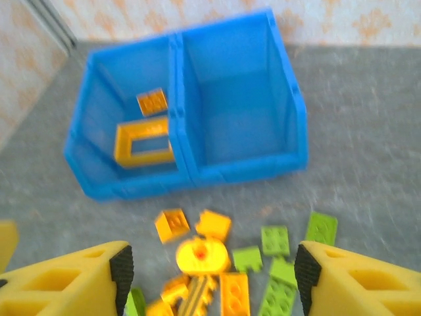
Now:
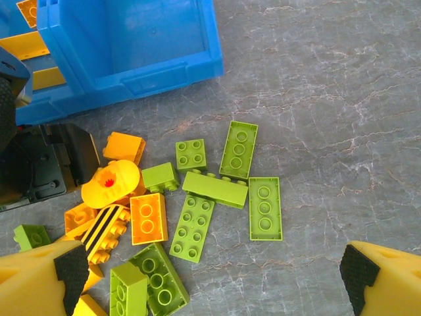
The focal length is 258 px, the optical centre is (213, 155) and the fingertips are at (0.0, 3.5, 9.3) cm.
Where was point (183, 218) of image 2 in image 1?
[268, 302]
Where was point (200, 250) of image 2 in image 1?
out of view
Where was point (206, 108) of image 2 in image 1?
[286, 196]
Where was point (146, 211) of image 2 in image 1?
[234, 290]
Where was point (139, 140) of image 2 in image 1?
[227, 220]
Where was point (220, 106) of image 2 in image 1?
[300, 196]
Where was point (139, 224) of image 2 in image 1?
[228, 301]
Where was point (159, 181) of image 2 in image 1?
[247, 262]
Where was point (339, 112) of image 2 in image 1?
[418, 213]
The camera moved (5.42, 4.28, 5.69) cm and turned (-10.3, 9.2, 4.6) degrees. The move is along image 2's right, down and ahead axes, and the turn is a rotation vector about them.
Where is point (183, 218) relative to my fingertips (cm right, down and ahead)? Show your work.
Match in image 1: (268, 302)
Lens distortion: small
Corrected for the turn = (268, 302) rotated by (10.3, -9.2, -4.6) degrees = (232, 241)
Shift in x = 232 - 183 = 49 px
Pixels from centre = 232 - 213 = 19 px
Depth = (focal length * move right - pixels from centre * move ahead) / shift = (258 * 5.42 - 19 * 5.69) / 49 = (1398.36 - 108.11) / 49 = 1290.25 / 49 = 26.3 cm
Right of the camera = (x - centre x) * depth / focal length = (183 - 213) * 26.3 / 258 = -3.1 cm
Down from the camera = (y - centre y) * depth / focal length = (218 - 155) * 26.3 / 258 = 6.4 cm
Offset = (right, down, depth) - fingertips = (-3.1, 6.4, 26.3) - (0.0, 3.5, 9.3) = (-3.1, 2.9, 17.0) cm
Between the fingers? no
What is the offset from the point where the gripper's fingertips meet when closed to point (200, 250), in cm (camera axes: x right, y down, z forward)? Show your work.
Match in image 1: out of view, so can't triangulate
Depth: about 25.7 cm
Right of the camera = (x - centre x) * depth / focal length = (200 - 213) * 25.7 / 258 = -1.3 cm
Down from the camera = (y - centre y) * depth / focal length = (250 - 155) * 25.7 / 258 = 9.5 cm
Offset = (right, down, depth) - fingertips = (-1.3, 9.5, 25.7) - (0.0, 3.5, 9.3) = (-1.3, 6.0, 16.4) cm
Between the fingers? no
